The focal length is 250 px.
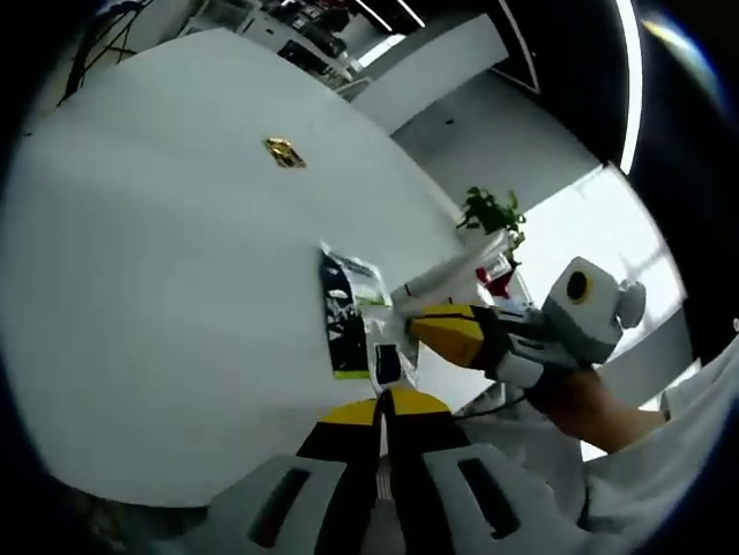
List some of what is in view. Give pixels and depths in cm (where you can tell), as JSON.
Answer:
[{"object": "gold packet", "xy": [284, 152], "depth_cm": 32.9}, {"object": "white tube", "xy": [449, 273], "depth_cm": 30.5}, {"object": "small bottle", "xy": [387, 361], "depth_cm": 13.2}, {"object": "red-capped bottle", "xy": [498, 268], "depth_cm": 33.1}, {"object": "table", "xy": [139, 290]}, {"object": "green sachet", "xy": [343, 310], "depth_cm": 26.4}]

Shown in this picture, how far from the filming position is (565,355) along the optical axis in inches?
5.34

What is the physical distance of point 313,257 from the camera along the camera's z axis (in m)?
0.273

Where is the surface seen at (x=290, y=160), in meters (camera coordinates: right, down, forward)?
(-0.131, -0.182, 0.333)

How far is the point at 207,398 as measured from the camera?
0.394 ft

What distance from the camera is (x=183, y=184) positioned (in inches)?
6.70

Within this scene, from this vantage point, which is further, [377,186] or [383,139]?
[383,139]

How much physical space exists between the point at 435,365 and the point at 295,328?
9.75 inches

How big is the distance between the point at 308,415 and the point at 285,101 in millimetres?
600

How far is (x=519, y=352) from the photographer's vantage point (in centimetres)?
13.4

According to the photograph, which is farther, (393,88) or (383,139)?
(393,88)

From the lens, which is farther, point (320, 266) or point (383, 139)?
point (383, 139)

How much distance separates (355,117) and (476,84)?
3318mm

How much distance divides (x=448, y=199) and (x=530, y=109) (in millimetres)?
2361

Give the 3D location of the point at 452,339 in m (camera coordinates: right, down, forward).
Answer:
(0.049, 0.039, 0.146)

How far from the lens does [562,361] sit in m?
0.130

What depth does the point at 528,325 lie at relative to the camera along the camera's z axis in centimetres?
17.1

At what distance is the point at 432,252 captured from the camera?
24.84 inches
